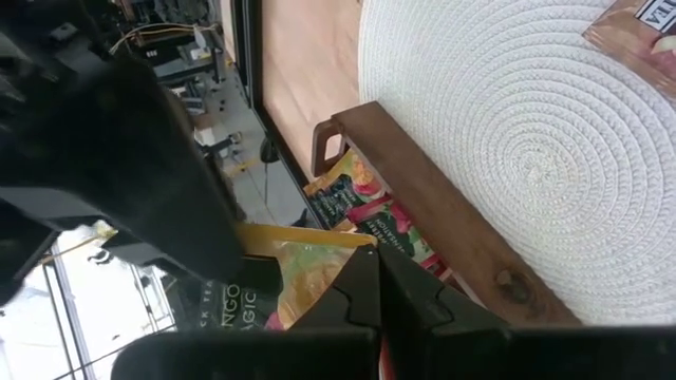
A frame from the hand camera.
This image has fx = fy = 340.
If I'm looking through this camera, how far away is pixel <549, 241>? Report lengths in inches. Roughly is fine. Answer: About 8 inches from the camera.
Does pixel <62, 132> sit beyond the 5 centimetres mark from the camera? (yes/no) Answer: Yes.
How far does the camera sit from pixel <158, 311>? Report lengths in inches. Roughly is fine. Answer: About 152 inches from the camera.
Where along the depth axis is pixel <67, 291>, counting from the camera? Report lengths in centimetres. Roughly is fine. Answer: Depth: 364 centimetres.
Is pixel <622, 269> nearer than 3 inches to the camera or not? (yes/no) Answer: No.
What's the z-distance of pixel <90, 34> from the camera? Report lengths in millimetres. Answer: About 113 millimetres.
